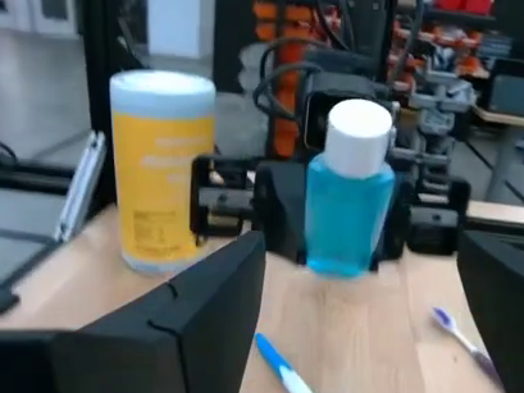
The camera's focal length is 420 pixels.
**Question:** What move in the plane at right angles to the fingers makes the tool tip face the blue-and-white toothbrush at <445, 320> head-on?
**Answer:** 12.3 cm to the right / 24.9 cm down.

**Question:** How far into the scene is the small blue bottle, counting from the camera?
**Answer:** Approximately 15.6 cm.

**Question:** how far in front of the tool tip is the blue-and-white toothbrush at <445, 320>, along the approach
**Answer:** Approximately 26.9 cm.

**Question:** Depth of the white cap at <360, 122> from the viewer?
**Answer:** Approximately 14.7 cm.

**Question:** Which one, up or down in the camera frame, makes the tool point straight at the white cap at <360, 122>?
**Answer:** Up.

